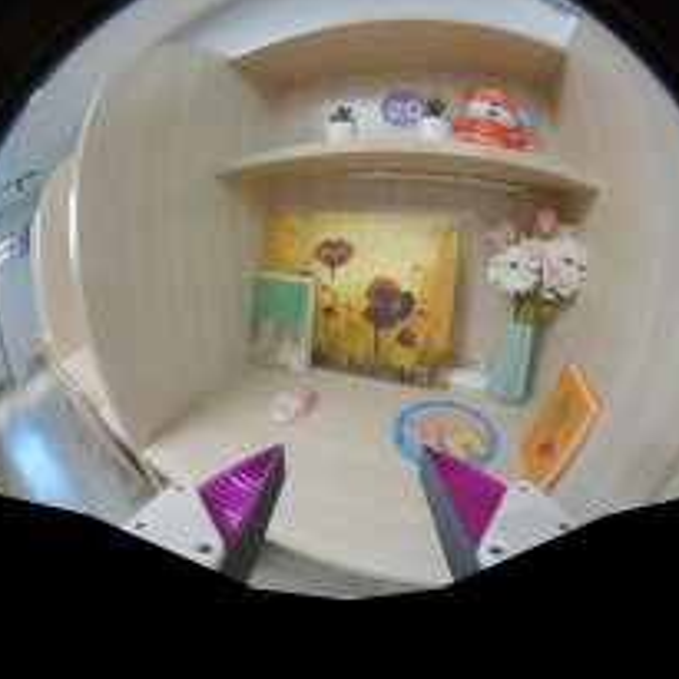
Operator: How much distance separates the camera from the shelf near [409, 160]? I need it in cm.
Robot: Somewhere near 44.6 centimeters.
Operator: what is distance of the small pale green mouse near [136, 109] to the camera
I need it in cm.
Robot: I don't see the small pale green mouse anywhere in the frame.
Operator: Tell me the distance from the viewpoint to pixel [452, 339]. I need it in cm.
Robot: Depth: 71.0 centimeters.
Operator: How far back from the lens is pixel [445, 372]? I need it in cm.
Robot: Looks like 67.9 centimeters.
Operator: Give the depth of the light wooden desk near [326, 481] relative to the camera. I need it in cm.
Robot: Around 42.9 centimeters.
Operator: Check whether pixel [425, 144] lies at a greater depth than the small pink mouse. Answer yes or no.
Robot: No
